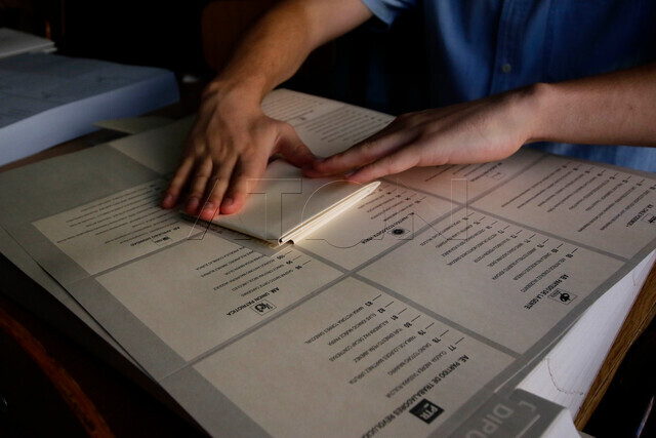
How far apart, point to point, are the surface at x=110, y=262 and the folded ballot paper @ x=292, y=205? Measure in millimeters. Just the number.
152
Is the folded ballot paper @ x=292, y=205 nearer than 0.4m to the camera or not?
no
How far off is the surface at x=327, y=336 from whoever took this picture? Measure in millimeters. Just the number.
586
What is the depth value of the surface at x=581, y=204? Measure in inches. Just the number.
28.5
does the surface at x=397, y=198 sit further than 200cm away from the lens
no
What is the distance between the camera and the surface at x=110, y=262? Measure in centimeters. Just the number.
66.4
